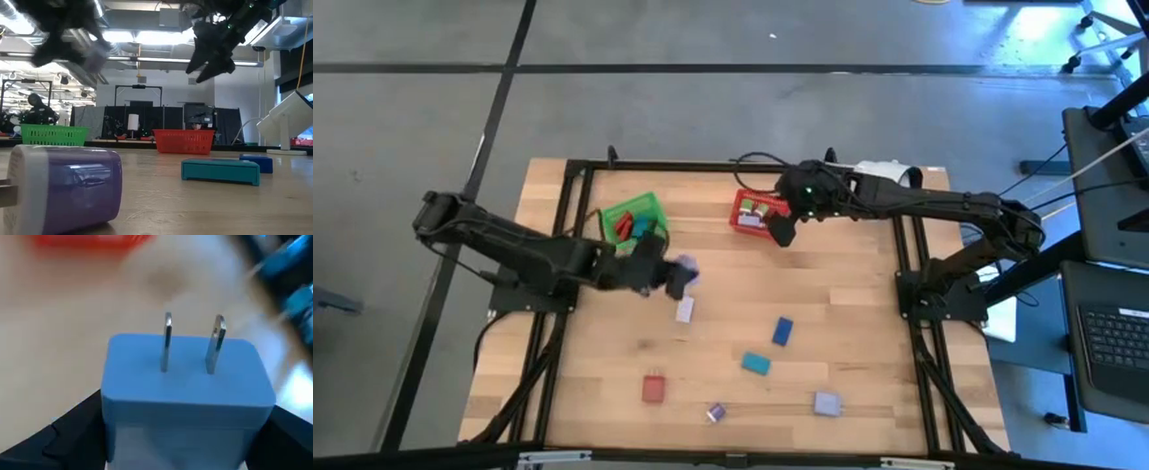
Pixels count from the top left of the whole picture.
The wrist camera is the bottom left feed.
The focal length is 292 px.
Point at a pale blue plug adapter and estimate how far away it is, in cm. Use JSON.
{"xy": [183, 412], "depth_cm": 7.6}
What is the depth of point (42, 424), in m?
0.251
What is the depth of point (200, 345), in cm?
8.8
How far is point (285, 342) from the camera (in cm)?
56.5
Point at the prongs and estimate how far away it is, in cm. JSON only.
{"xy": [215, 347], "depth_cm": 7.8}
